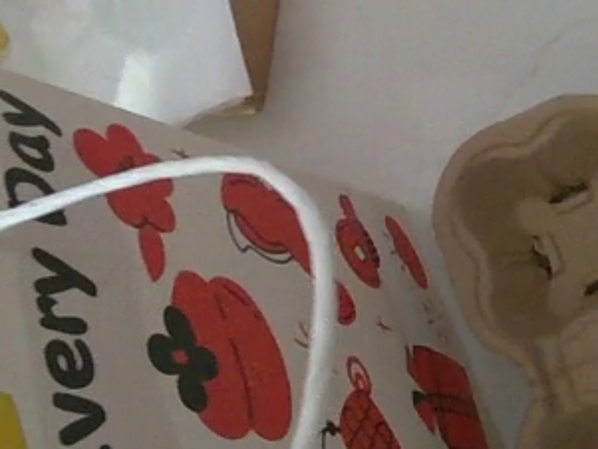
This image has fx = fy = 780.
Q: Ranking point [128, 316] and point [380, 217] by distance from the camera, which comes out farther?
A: I'd go with point [380, 217].
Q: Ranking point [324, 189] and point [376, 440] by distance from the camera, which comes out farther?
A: I'd go with point [324, 189].
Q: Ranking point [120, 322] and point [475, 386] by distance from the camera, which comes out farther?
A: I'd go with point [475, 386].
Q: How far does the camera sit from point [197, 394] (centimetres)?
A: Its depth is about 22.3 cm.
